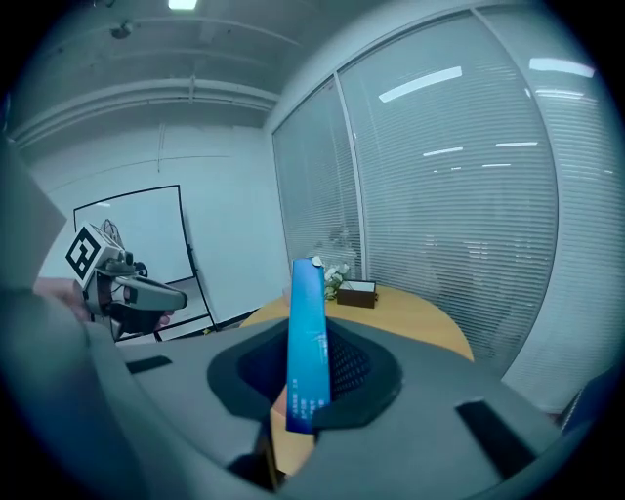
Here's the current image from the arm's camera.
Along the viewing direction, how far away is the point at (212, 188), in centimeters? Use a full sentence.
In this image, the depth of the point at (212, 188) is roughly 160.2 centimeters.
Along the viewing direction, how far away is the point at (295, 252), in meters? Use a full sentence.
The point at (295, 252) lies at roughly 1.835 meters from the camera.
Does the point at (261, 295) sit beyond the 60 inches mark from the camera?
yep
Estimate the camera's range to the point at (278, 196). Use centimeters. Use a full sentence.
The z-distance from the camera to the point at (278, 196) is 191.5 centimeters.
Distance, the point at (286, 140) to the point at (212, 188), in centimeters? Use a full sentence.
The distance separating the point at (286, 140) and the point at (212, 188) is roughly 110.2 centimeters.
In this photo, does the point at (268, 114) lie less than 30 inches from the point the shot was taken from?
nope
